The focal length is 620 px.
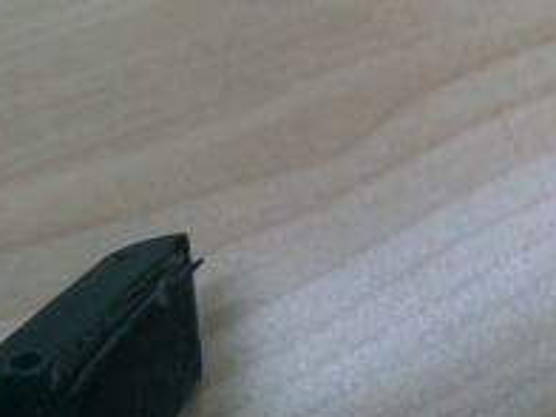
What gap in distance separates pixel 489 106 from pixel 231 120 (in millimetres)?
51

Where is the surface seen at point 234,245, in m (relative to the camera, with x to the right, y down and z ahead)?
(-0.007, 0.007, 0.115)

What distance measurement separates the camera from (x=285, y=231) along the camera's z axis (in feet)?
0.376

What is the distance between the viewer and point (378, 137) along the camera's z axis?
0.119 metres

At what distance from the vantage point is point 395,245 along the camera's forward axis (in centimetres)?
11.0

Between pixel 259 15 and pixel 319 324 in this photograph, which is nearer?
pixel 319 324

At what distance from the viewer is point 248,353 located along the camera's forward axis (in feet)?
0.351

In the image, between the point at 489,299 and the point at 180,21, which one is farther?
the point at 180,21

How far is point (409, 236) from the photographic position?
0.363 ft

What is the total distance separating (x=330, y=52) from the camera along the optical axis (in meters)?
0.128

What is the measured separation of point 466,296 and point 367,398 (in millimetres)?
25

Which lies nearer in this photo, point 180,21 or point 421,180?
point 421,180

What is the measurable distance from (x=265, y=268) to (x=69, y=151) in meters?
0.045

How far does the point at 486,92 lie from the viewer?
120 mm

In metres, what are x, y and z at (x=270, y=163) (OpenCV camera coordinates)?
(-0.001, -0.009, 0.120)

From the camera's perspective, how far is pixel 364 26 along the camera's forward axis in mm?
129

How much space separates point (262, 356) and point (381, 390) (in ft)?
0.069

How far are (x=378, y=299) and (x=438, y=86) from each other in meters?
0.046

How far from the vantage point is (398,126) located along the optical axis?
119 mm

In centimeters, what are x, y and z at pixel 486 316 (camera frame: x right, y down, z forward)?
(3.7, 1.9, 10.3)

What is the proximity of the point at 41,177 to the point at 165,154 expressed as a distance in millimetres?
23
